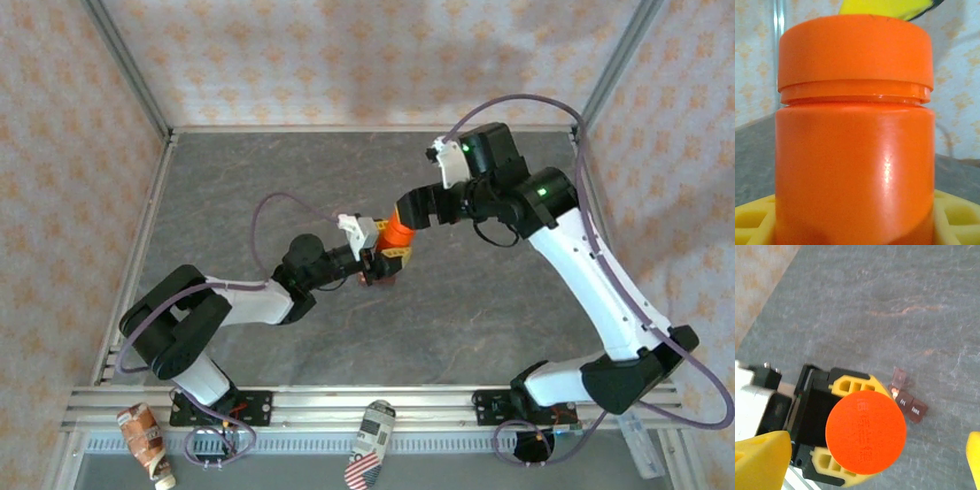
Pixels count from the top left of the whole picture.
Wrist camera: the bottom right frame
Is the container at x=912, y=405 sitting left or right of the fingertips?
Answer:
right
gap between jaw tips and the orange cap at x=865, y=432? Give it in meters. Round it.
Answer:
roughly 0.03 meters
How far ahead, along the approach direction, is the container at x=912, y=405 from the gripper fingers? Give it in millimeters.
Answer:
roughly 230 millimeters
